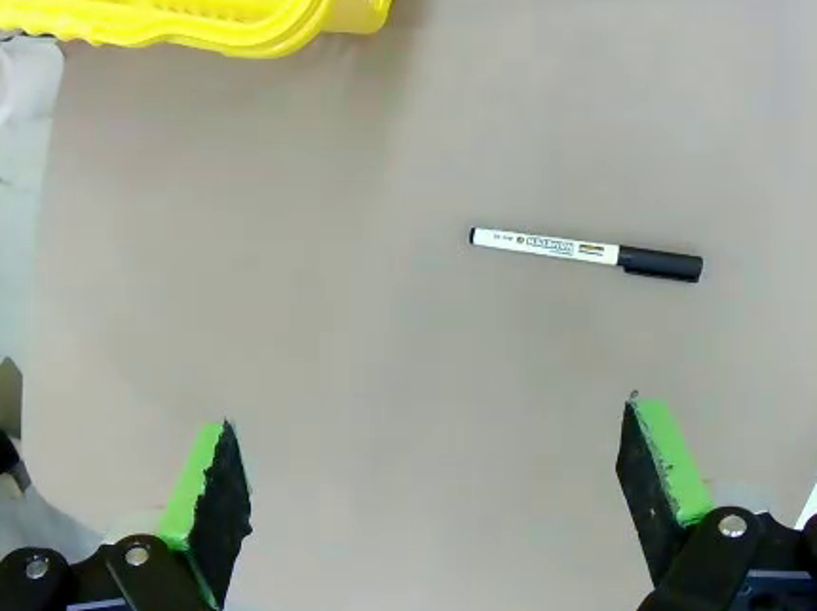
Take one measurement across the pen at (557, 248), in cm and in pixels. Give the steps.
Real span ≈ 14.0 cm
Endpoints: (469, 235), (702, 271)
Span in the image = √((702 - 469)² + (271 - 235)²) = 236 px
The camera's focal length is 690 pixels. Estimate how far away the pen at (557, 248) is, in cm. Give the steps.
Distance from the camera = focal length × real span / span in the image = 690 × 14.0 / 236 = 40.9 cm
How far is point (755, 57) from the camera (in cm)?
36.2
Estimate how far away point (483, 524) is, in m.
0.427
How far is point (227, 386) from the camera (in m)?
0.463
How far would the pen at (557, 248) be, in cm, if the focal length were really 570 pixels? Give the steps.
Distance from the camera = focal length × real span / span in the image = 570 × 14.0 / 236 = 33.8 cm
